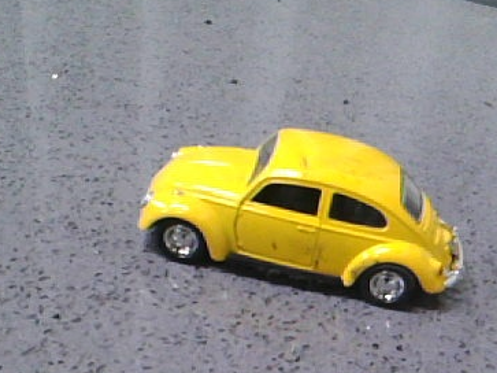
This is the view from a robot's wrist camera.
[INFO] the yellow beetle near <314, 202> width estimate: 4.5 cm
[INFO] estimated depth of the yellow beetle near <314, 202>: 20.4 cm
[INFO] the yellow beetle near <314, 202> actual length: 10.4 cm
